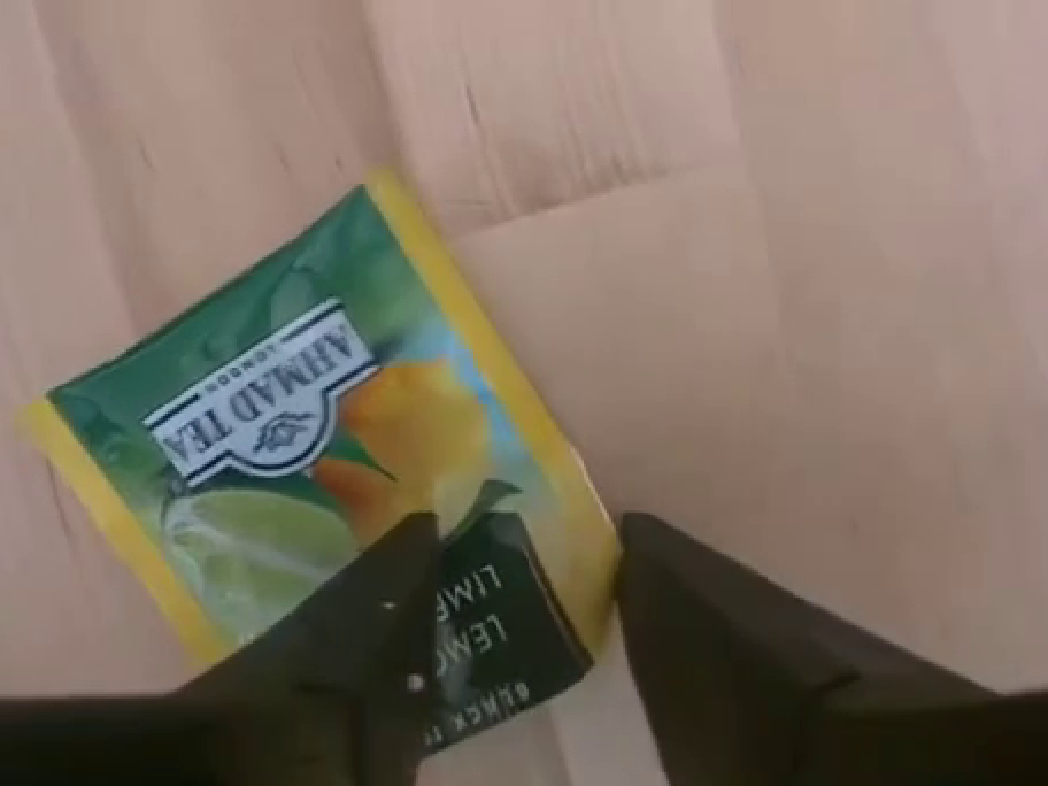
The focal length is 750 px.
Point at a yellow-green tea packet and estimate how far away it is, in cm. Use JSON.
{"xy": [332, 444], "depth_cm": 9.6}
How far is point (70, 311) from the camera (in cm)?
10.0
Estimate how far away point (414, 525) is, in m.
0.097
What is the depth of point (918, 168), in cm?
8.8
